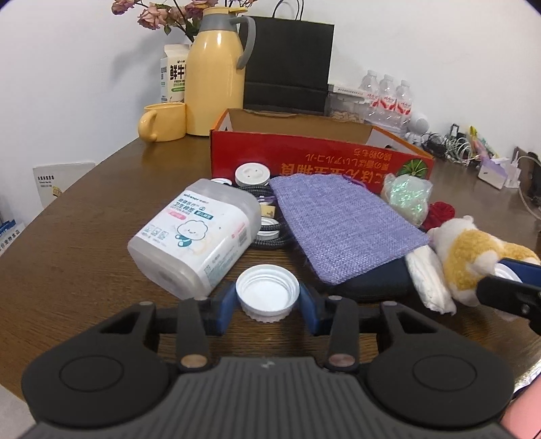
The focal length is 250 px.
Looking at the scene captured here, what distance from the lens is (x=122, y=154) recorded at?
1.375ft

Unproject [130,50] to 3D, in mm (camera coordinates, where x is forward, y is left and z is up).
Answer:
(597, 461, 584)

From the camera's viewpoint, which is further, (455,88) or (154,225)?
(455,88)

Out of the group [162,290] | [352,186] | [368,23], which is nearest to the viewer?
[162,290]

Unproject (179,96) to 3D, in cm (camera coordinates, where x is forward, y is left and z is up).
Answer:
(55.2, 22.7, 32.7)

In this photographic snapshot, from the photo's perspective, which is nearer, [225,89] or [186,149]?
[186,149]

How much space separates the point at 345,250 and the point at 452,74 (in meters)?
0.98

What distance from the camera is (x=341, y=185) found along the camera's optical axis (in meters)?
0.25

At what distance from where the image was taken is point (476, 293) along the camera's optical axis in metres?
0.13

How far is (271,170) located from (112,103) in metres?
0.77

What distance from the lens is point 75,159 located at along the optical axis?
786 mm

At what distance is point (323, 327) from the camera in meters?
0.10

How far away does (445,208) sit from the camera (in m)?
0.26

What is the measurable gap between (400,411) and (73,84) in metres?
1.12

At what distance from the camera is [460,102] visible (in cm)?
68.5

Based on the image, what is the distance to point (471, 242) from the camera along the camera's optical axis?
0.15 m

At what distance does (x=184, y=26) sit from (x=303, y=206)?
637mm

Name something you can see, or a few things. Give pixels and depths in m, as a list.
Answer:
- plush toy (473, 257): 0.143 m
- purple pouch (342, 223): 0.201 m
- table (85, 243): 0.201 m
- plastic jar (196, 240): 0.152 m
- white cap (268, 293): 0.152 m
